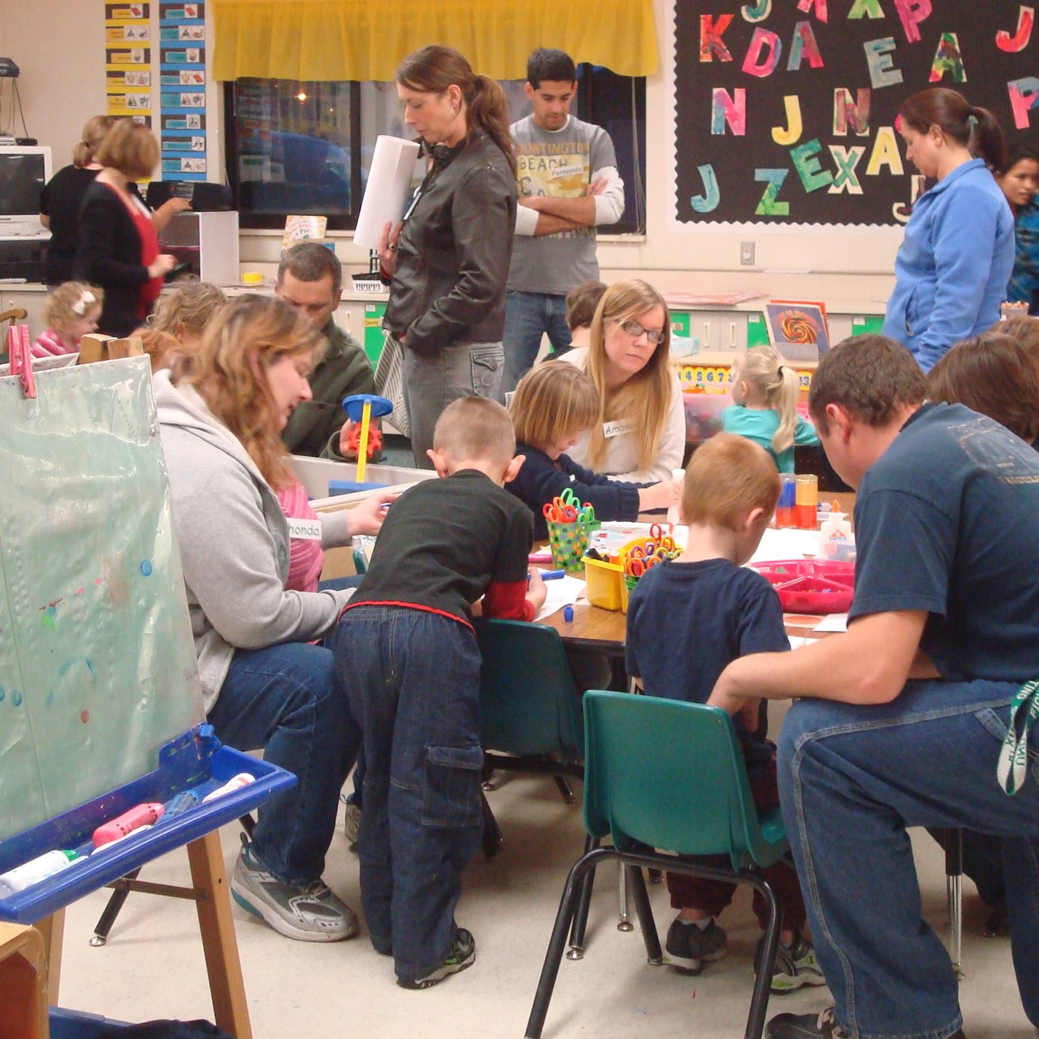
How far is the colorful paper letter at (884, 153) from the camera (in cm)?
770.3
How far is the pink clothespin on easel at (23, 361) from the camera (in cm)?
201.2
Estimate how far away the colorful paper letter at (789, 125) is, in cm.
782.8
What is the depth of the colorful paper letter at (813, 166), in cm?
784.0
